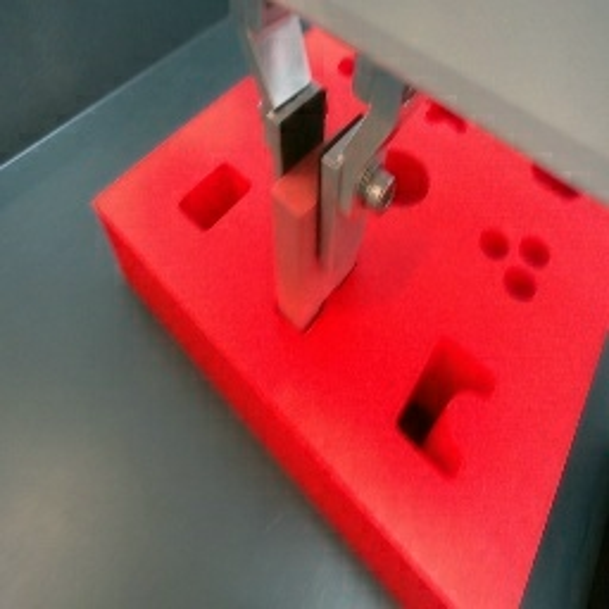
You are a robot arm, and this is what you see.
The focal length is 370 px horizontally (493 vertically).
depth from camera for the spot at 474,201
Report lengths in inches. 7.8
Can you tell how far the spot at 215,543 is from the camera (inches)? 6.6
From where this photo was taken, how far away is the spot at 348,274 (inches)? 6.8
